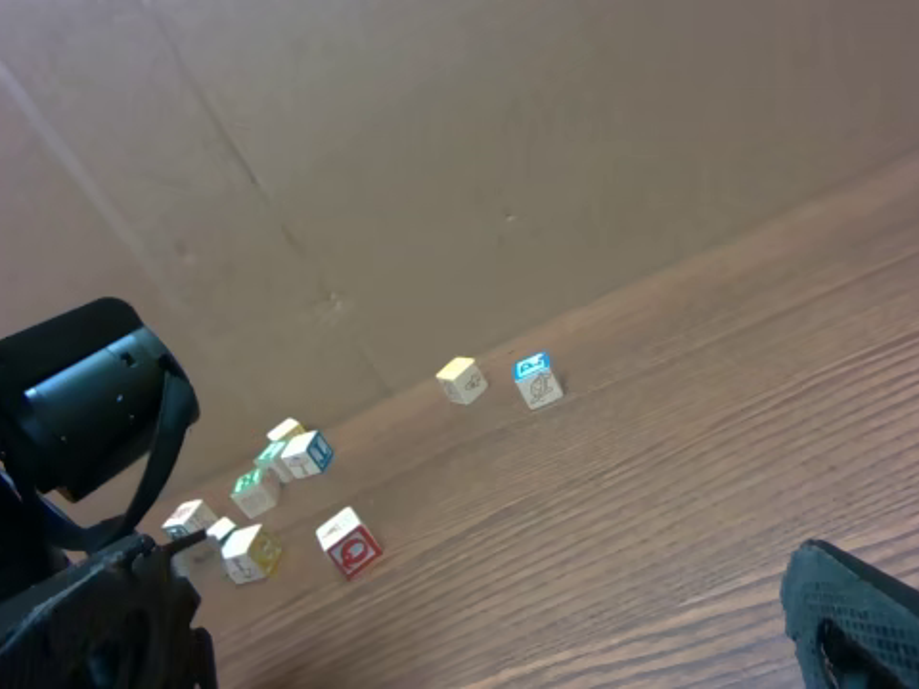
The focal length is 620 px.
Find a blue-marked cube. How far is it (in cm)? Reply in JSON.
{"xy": [537, 381], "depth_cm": 49.4}
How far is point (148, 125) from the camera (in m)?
0.55
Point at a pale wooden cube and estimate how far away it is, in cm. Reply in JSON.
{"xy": [251, 548], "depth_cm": 46.9}
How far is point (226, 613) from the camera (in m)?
0.46
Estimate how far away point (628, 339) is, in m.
0.53
